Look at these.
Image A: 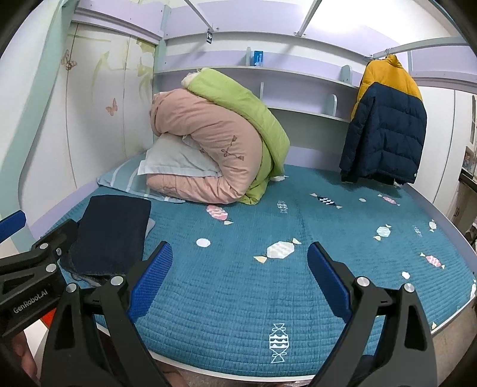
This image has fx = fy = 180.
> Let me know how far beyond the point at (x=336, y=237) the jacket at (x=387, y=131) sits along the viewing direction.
15.3 centimeters
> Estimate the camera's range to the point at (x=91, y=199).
50.1 centimeters
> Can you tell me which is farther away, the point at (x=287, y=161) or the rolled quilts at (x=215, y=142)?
the point at (x=287, y=161)
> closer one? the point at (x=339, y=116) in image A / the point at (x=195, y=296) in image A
the point at (x=195, y=296) in image A
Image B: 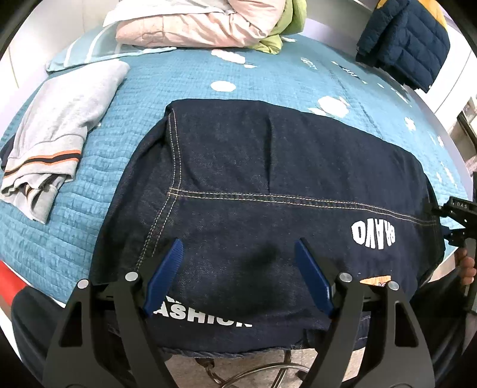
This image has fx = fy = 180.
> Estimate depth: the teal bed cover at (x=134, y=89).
25.4 centimeters
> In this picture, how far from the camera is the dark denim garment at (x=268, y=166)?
17.2 centimeters
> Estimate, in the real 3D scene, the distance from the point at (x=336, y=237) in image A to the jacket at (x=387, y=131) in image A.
73.2 centimeters
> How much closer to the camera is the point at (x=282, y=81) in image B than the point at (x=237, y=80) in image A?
68.5 centimeters
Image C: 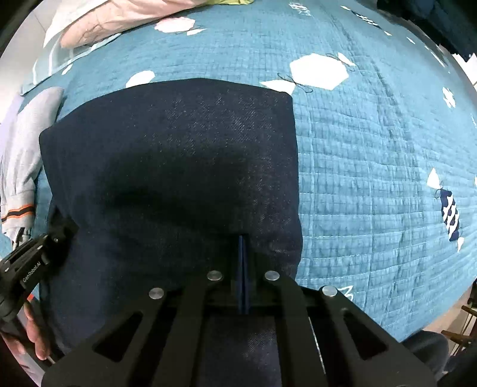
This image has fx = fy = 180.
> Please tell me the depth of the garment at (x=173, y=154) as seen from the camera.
12.5 centimeters
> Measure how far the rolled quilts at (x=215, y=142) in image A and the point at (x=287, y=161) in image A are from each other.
72.6 centimeters
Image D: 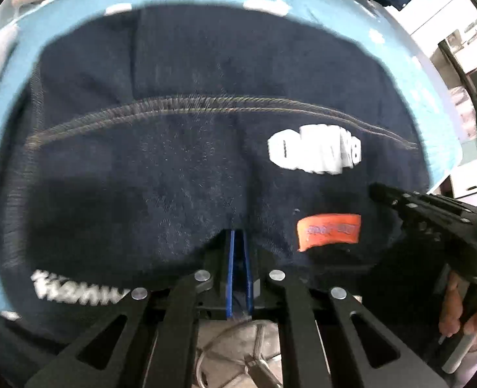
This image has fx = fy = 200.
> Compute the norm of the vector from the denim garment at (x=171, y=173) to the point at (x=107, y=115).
5.5 centimeters
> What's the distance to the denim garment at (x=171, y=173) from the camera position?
10.4 centimeters
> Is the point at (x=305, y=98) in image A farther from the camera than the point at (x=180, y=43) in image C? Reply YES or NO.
YES
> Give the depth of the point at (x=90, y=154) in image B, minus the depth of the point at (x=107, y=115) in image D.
8.0 centimeters
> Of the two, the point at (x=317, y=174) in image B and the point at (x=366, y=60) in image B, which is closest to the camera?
the point at (x=317, y=174) in image B
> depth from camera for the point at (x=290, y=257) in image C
12.2 centimeters
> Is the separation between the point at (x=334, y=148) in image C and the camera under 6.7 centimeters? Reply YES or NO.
NO
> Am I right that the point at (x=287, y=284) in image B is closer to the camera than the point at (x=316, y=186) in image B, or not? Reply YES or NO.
YES
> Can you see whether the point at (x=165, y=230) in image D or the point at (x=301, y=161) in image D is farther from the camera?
the point at (x=301, y=161) in image D
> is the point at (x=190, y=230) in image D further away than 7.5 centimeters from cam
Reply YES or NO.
YES
